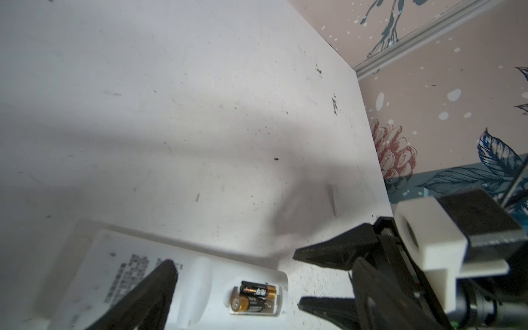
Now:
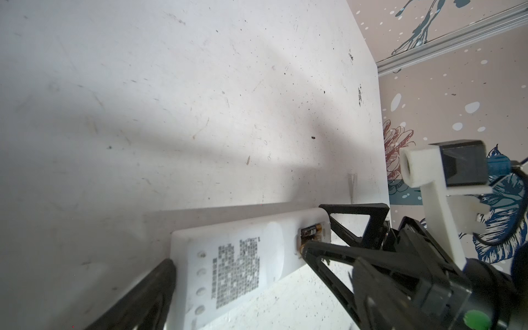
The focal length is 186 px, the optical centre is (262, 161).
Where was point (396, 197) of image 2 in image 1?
[396, 195]
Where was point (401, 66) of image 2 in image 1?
[379, 66]
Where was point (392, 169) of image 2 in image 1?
[388, 167]
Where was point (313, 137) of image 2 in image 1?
[276, 158]
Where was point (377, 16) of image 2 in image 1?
[343, 27]
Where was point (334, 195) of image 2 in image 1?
[310, 209]
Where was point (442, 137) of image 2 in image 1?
[431, 129]
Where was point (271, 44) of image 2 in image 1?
[217, 86]
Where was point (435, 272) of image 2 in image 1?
moved
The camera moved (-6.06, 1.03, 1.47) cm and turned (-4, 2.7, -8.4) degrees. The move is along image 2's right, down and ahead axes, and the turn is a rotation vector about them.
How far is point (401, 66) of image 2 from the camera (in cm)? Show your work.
Same point in image 1: (379, 66)
Lens distortion: small, but non-square pixels can throw off triangulation
Depth by eye ≈ 71.2 cm
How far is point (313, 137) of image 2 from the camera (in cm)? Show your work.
Same point in image 1: (276, 158)
Lens distortion: small
With the camera's turn undone = (276, 158) rotated by (4, -2.7, 8.4) degrees = (269, 146)
Parallax in x = 269 - 313 = -44 px
Pixels from centre = 269 - 262 = 7 px
Depth = (focal length × move right - pixels from centre × move ahead) / parallax = (186 × (-6.06) - 7 × 1.47) / (-44) = (-1127.16 - 10.29) / (-44) = -1137.45 / (-44) = 25.9 cm
